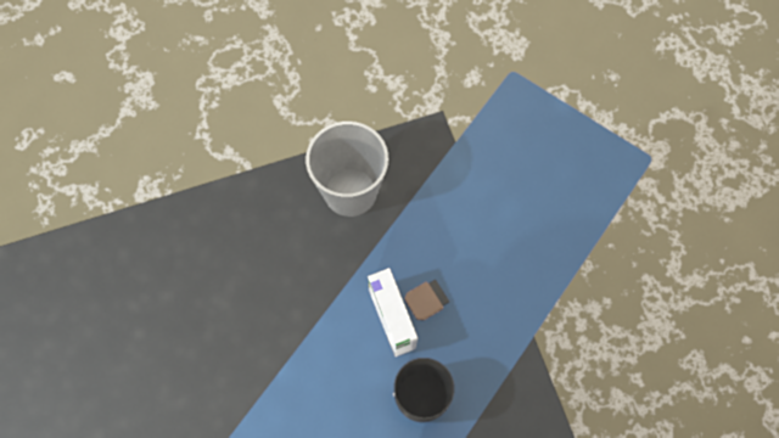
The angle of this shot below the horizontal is 70 degrees.
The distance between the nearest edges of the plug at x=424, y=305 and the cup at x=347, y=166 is 113 mm.
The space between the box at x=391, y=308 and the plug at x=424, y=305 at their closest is 9 mm.
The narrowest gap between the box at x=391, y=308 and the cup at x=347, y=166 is 85 mm.
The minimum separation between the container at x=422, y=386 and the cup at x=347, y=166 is 189 mm.
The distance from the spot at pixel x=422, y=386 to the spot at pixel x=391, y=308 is 103 mm.
